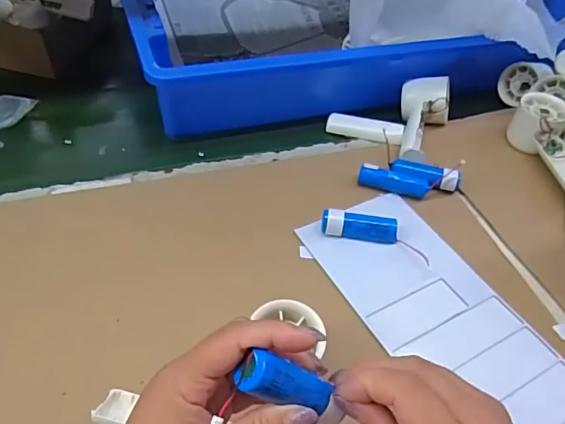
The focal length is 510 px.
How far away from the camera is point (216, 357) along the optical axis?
257mm

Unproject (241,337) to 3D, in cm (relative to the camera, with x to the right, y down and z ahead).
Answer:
(-2.1, 6.3, 25.7)

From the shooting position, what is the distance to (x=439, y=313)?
45.0 centimetres

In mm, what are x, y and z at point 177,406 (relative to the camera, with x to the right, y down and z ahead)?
(-52, 95, 251)

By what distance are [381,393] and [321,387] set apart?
1.47 inches

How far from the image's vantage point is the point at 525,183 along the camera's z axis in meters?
0.57

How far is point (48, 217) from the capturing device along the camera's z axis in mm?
480

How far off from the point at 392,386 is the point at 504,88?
575mm

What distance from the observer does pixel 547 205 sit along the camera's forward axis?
54.8 centimetres

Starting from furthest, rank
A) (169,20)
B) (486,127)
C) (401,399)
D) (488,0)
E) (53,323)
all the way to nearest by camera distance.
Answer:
(169,20) > (486,127) > (488,0) > (53,323) > (401,399)

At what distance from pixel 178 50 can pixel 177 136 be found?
0.17 m

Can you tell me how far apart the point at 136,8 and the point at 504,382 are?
52.6 cm

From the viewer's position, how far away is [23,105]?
58.3 centimetres

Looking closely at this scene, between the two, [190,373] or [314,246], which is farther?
[314,246]

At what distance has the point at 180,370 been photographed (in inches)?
10.11

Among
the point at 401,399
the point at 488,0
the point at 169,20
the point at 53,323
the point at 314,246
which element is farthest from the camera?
the point at 169,20

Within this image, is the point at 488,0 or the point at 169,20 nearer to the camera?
the point at 488,0

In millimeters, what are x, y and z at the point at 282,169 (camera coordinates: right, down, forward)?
(0, -47, 569)

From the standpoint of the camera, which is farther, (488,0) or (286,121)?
(286,121)

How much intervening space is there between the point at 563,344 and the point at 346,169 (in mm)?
265

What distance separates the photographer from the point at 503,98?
27.76 inches

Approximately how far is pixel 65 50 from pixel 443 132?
549mm

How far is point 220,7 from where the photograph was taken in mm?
775
